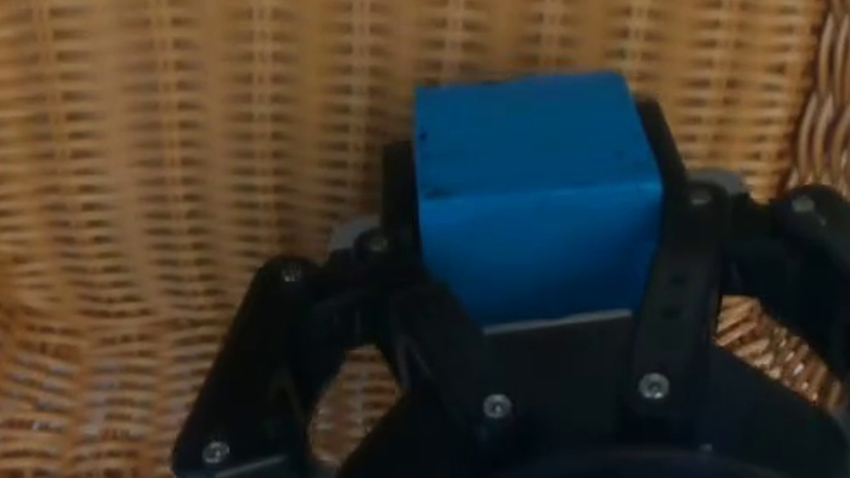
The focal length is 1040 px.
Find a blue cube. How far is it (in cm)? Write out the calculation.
Position in the image: (533, 192)
Edges: (418, 213), (662, 188)
Apparent size = √((662 - 418)² + (213 - 188)²) = 245 px
Real size ≈ 4.2 cm
Distance = focal length × real size / apparent size = 1040 × 4.2 / 245 = 17.8 cm
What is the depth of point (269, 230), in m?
0.310
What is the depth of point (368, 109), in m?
0.291
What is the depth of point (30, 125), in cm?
28.7
